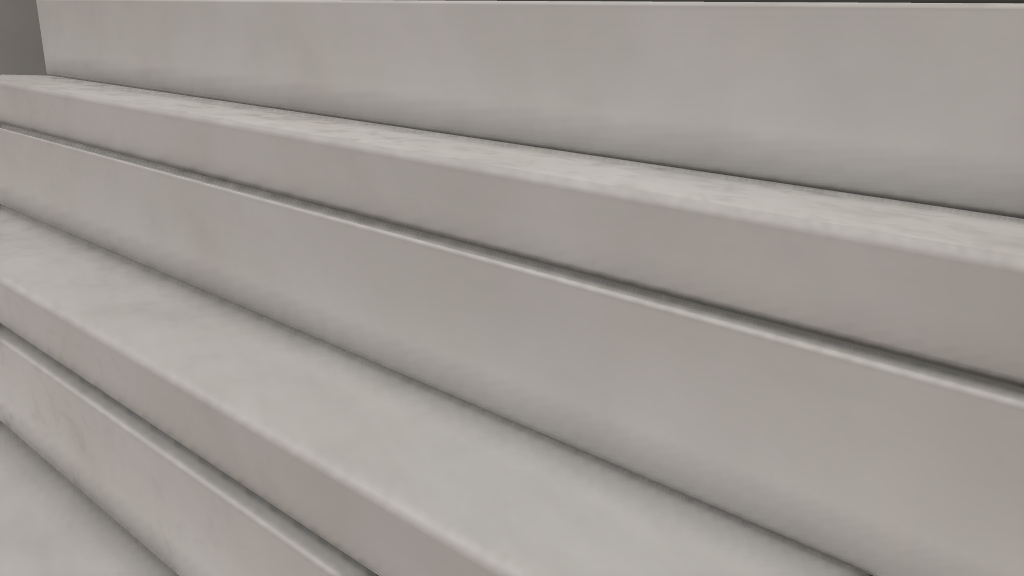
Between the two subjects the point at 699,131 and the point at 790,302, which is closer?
the point at 790,302

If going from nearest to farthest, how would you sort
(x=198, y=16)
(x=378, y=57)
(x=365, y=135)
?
1. (x=365, y=135)
2. (x=378, y=57)
3. (x=198, y=16)

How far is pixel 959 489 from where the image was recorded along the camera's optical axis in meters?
0.372

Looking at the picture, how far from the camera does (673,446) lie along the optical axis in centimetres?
47.3

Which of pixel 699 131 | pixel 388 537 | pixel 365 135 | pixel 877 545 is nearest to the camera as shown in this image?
pixel 877 545

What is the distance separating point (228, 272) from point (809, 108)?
0.613 m

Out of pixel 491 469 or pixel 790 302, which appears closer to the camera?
pixel 790 302

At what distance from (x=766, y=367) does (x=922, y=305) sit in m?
0.092

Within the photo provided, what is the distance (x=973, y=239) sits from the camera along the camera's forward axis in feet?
1.251

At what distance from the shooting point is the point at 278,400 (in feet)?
1.873

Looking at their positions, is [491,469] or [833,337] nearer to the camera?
[833,337]

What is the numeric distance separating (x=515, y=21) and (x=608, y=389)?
0.372 m

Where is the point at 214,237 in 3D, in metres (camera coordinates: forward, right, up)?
(0.766, -0.337, 0.057)

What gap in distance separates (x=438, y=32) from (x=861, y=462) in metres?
0.560

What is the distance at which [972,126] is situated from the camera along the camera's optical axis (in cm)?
45.8

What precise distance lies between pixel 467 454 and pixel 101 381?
429mm

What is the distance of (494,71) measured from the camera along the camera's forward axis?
678 mm

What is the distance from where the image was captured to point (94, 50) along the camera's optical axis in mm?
1150

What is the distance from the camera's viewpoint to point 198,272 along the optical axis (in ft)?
2.638

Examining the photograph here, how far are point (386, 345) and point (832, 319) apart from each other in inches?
15.11

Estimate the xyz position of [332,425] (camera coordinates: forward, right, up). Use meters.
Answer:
(0.538, -0.143, -0.109)

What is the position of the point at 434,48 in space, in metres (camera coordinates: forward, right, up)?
(0.716, -0.082, 0.254)

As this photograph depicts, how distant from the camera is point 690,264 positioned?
45.2 centimetres
